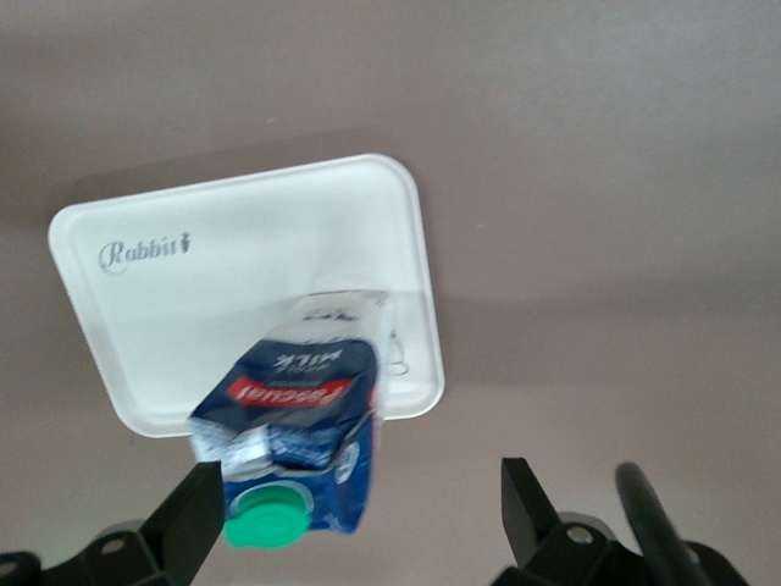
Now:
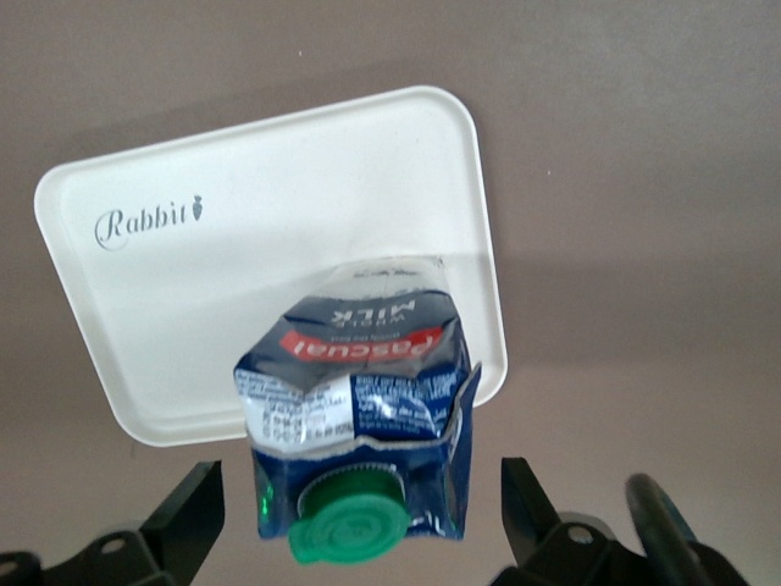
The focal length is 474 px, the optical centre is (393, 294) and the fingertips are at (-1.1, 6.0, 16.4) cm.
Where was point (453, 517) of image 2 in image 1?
[346, 517]
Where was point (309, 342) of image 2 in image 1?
[253, 386]
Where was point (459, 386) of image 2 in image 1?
[347, 431]
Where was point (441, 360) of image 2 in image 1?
[330, 415]
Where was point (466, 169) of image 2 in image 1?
[409, 223]
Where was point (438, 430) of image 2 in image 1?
[326, 463]
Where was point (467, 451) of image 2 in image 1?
[367, 467]
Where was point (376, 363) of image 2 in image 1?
[294, 409]
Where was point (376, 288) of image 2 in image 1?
[317, 333]
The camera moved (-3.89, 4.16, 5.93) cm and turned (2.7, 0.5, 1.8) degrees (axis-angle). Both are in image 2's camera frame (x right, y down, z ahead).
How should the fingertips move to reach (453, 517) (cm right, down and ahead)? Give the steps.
In image 1: (346, 517)
Lens distortion: small
Without the rotation = (346, 517) rotated by (-2.7, -0.5, -1.8) degrees = (348, 547)
Shift in x = 348 - 453 = -105 px
Pixels from centre = 348 - 393 = -45 px
Depth = (focal length * move right - pixels from centre * move ahead) / shift = (474 * (-3.89) - (-45) * 5.93) / (-105) = (-1843.86 - (-266.85)) / (-105) = -1577.01 / (-105) = 15.0 cm
Right of the camera = (x - centre x) * depth / focal length = (453 - 393) * 15.0 / 474 = 1.9 cm
Down from the camera = (y - centre y) * depth / focal length = (517 - 294) * 15.0 / 474 = 7.1 cm
Offset = (right, down, depth) - fingertips = (1.9, 7.1, 15.0) - (-1.1, 6.0, 16.4) = (3.0, 1.1, -1.4) cm
Between the fingers? maybe
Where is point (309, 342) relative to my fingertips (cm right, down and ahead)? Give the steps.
In image 1: (253, 386)
Lens distortion: small
Without the rotation = (253, 386) rotated by (-2.7, -0.5, -1.8) degrees = (250, 414)
Shift in y = 414 - 342 = 72 px
Pixels from centre = 414 - 294 = 120 px
Depth = (focal length * move down - pixels from centre * move ahead) / shift = (474 * 4.16 - 120 * 5.93) / 72 = (1971.84 - 711.6) / 72 = 1260.24 / 72 = 17.5 cm
Right of the camera = (x - centre x) * depth / focal length = (309 - 393) * 17.5 / 474 = -3.1 cm
Down from the camera = (y - centre y) * depth / focal length = (342 - 294) * 17.5 / 474 = 1.8 cm
Offset = (right, down, depth) - fingertips = (-3.1, 1.8, 17.5) - (-1.1, 6.0, 16.4) = (-2.0, -4.2, 1.1) cm
Between the fingers? no
